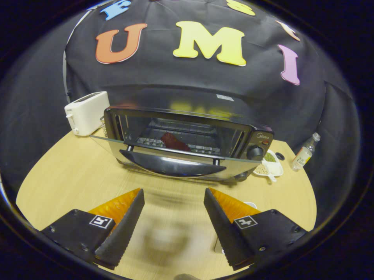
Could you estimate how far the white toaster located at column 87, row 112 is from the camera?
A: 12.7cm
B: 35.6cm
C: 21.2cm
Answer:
B: 35.6cm
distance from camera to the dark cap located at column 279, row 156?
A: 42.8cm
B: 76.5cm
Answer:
A: 42.8cm
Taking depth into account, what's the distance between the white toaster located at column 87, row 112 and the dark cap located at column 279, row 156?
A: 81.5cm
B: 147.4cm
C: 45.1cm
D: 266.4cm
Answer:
A: 81.5cm
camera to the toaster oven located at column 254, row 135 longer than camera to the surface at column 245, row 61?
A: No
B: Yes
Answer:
A: No
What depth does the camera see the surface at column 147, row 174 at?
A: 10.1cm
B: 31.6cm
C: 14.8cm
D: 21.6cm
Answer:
B: 31.6cm
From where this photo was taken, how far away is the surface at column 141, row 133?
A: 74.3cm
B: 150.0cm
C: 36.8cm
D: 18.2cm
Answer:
C: 36.8cm
